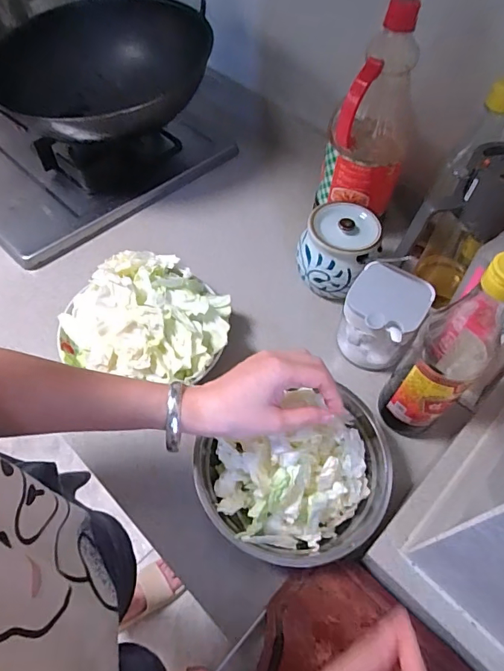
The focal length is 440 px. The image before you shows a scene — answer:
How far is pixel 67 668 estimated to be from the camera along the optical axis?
0.914ft

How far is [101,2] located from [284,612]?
881mm

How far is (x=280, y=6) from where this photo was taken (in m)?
0.818

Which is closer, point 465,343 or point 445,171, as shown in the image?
point 465,343

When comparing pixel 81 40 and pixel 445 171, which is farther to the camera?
pixel 81 40

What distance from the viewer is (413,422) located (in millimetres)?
466

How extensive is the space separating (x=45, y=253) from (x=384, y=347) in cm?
46.8

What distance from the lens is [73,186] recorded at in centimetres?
68.4

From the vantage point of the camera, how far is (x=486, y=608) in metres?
0.343

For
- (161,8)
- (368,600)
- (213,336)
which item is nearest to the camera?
(368,600)

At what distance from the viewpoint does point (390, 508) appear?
16.31 inches

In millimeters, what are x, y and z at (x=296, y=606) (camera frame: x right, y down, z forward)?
(39, 235, 385)

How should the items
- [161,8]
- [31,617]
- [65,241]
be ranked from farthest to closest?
1. [161,8]
2. [65,241]
3. [31,617]

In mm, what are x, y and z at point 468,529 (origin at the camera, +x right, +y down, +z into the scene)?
(140, 125, 287)

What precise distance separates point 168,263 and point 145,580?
92.0 centimetres

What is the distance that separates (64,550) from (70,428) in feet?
0.294

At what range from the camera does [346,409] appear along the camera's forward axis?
0.469 metres

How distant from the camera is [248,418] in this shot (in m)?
0.348

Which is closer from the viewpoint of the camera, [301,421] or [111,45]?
[301,421]

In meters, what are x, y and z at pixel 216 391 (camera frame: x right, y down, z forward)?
(-0.028, 0.044, 0.353)

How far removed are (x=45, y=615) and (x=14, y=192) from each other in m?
0.617

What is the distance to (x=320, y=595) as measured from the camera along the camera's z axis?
389mm

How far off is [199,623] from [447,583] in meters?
0.966
